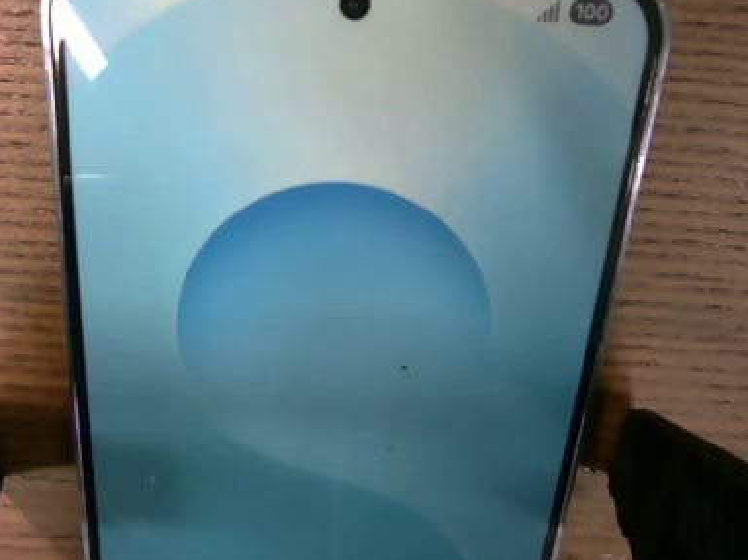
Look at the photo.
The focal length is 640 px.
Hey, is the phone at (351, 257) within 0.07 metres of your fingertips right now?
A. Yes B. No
A. Yes
